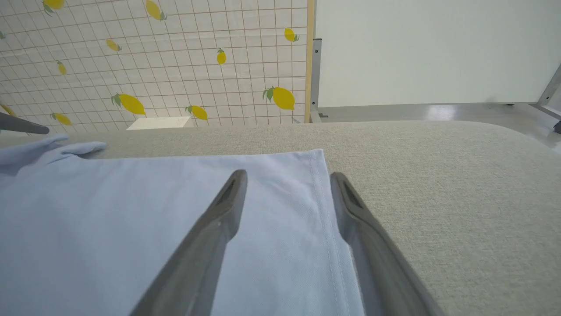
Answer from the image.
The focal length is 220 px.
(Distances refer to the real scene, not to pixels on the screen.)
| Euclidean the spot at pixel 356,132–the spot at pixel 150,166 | 27.2 centimeters. |
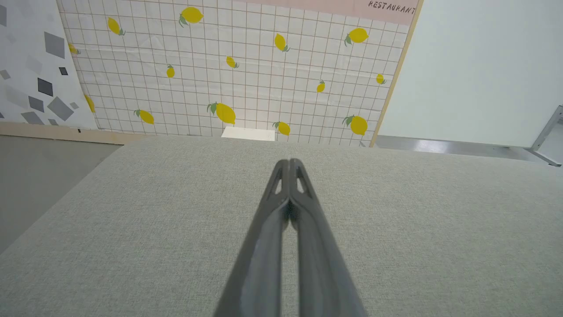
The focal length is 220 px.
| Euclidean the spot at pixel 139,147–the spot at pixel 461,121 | 147.1 centimeters. |
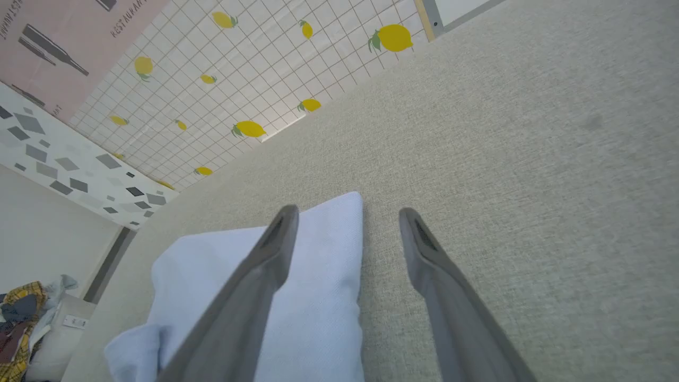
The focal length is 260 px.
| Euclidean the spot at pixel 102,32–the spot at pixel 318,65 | 63.9 centimeters. |
